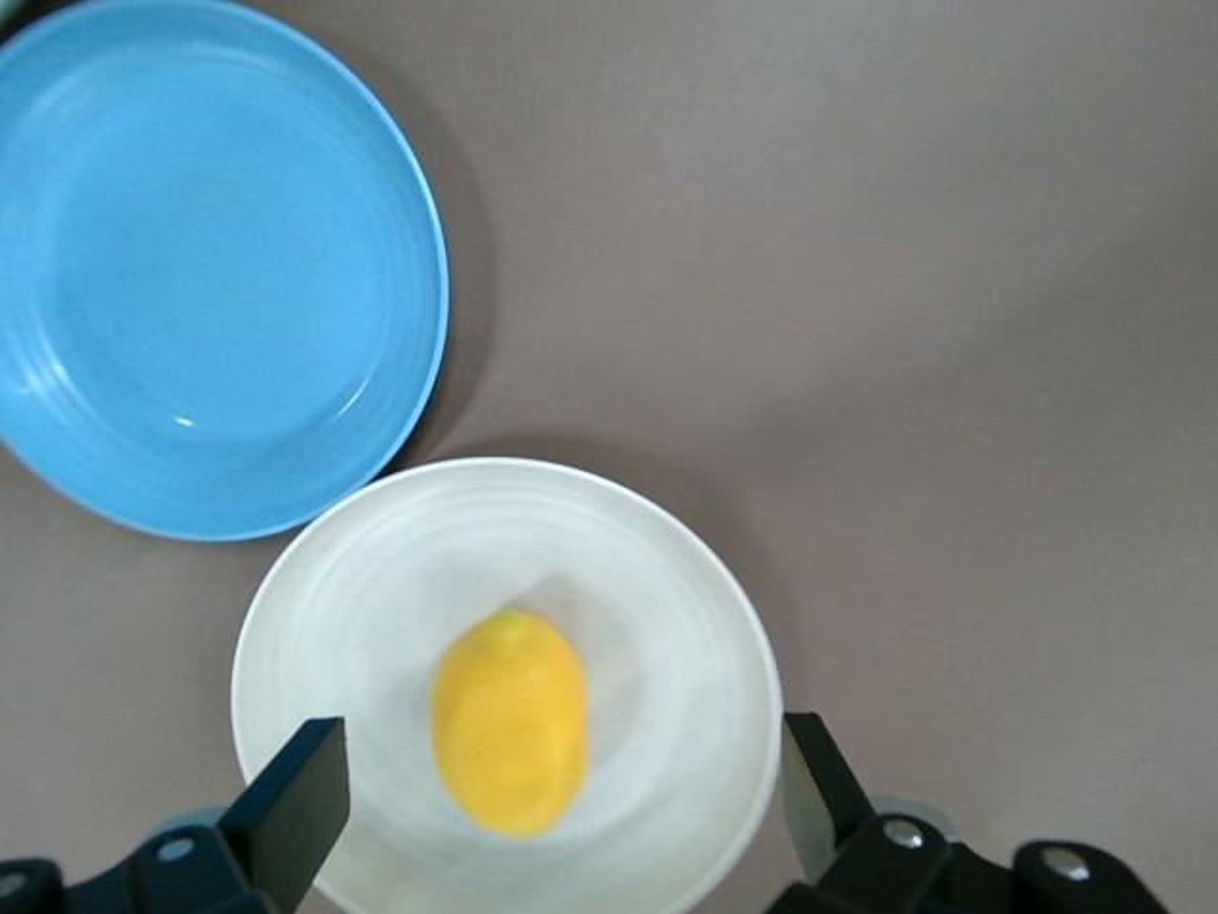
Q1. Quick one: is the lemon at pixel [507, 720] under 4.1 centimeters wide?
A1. Nope

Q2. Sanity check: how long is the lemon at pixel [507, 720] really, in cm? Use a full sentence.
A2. The object referred to as the lemon at pixel [507, 720] is roughly 8.0 centimeters long.

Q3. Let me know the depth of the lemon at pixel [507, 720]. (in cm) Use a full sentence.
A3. The distance from the camera to the lemon at pixel [507, 720] is 25.7 centimeters.

